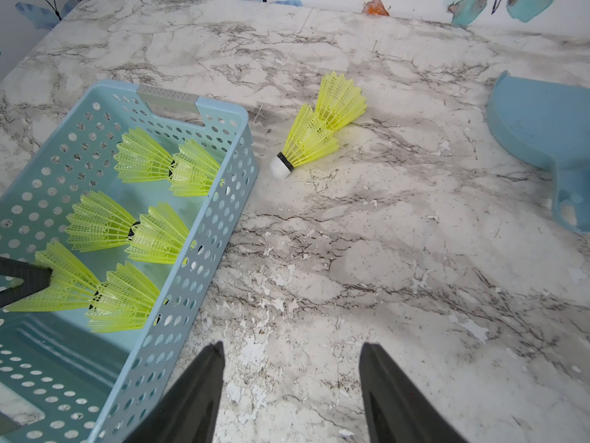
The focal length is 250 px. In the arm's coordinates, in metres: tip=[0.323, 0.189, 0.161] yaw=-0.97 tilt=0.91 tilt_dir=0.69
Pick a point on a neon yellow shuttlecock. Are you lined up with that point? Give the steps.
Neon yellow shuttlecock: at (143, 159)
Where the gripper would land if lowered vertically: (303, 352)
Error right in the image ≈ -0.179 m
Error up in the image ≈ 0.185 m
Image right, in the arm's axes = (cos(yaw), sin(yaw)) = (cos(-0.97), sin(-0.97)) = (0.565, -0.825)
Image up, in the arm's axes = (-sin(yaw), cos(yaw)) = (0.825, 0.565)
Move = error right × image right + error up × image up = -0.179 × (0.565, -0.825) + 0.185 × (0.825, 0.565) = (0.051, 0.252) m
Goal = tip + move = (0.323, 0.189) + (0.051, 0.252) = (0.374, 0.441) m
Distance to move = √(0.051² + 0.252²) = 0.257 m
Lined up (within 0.02 m)? 0.257 ≥ 0.02, so no
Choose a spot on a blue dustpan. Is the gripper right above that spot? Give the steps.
Blue dustpan: at (564, 128)
Where the gripper would land if lowered vertically: (303, 352)
Error right in the image ≈ 0.299 m
Error up in the image ≈ 0.216 m
Image right, in the arm's axes = (cos(yaw), sin(yaw)) = (cos(-0.97), sin(-0.97)) = (0.565, -0.825)
Image up, in the arm's axes = (-sin(yaw), cos(yaw)) = (0.825, 0.565)
Move = error right × image right + error up × image up = 0.299 × (0.565, -0.825) + 0.216 × (0.825, 0.565) = (0.347, -0.125) m
Goal = tip + move = (0.323, 0.189) + (0.347, -0.125) = (0.670, 0.064) m
Distance to move = √(0.347² + (-0.125)²) = 0.369 m
Lined up (within 0.02 m)? 0.369 ≥ 0.02, so no
